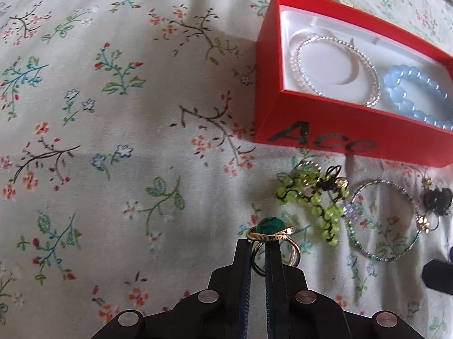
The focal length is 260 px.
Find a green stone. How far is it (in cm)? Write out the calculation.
Pixel: (271, 225)
Edges: (257, 232), (281, 220)
Size in pixels = sqrt((281 - 257)**2 + (232 - 220)**2) = 27 px
Real size ~ 1.4 cm
Distance = focal length * real size / size in pixels = 260 * 1.4 / 27 = 13.5 cm
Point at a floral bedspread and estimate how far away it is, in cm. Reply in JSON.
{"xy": [126, 173], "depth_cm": 12.6}
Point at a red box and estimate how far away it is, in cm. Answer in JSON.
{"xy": [288, 118], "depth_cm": 13.2}
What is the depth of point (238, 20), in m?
0.184
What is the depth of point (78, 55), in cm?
13.5
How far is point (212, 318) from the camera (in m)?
0.070
